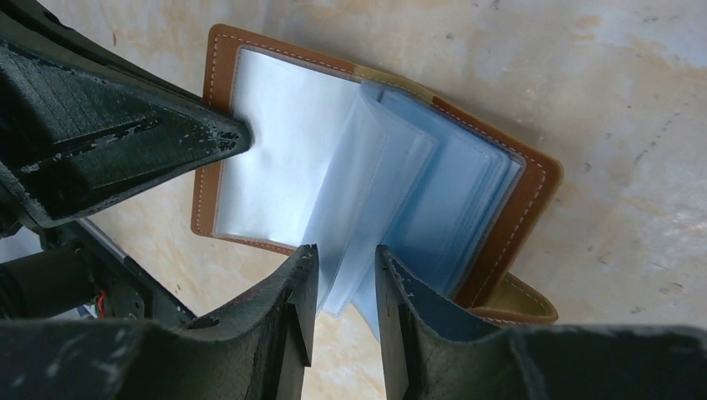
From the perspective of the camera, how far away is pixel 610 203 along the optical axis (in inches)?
4.95

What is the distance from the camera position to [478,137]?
12.1 centimetres

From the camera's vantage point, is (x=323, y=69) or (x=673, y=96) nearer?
(x=673, y=96)

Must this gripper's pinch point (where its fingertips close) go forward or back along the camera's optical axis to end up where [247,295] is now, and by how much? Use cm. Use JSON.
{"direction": "back", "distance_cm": 5.7}

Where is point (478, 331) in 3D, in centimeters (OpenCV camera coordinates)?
(2.3, 2.4, 6.6)

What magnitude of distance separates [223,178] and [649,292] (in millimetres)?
174

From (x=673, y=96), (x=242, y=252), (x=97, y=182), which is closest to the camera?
(x=673, y=96)

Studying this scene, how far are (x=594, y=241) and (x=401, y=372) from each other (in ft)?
0.321

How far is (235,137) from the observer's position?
152mm

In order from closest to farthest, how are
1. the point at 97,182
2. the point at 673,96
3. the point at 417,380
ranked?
the point at 417,380, the point at 673,96, the point at 97,182

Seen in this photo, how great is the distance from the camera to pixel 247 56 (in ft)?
0.470

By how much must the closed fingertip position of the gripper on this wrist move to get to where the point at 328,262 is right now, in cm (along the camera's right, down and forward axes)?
(-0.6, 0.4, 0.2)

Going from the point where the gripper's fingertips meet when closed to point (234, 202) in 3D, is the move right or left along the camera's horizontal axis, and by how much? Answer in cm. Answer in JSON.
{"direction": "left", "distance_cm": 5.2}

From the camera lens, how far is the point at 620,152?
4.75 inches

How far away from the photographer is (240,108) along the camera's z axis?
15.3 cm

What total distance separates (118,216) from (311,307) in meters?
0.280

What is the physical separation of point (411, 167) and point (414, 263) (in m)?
0.037

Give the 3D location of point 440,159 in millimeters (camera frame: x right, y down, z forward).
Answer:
(30, -15, 125)

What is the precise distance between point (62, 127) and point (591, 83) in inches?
7.23

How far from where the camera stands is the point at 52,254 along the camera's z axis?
1.101 feet

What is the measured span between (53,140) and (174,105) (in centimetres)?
4.2

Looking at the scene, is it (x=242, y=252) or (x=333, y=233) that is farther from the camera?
(x=242, y=252)

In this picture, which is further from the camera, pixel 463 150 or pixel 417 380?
pixel 463 150

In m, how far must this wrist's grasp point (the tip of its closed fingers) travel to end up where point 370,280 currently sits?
0.016

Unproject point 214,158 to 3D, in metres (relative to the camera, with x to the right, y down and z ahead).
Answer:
(-0.059, -0.019, 0.152)

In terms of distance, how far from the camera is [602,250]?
131mm

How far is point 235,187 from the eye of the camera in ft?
0.545
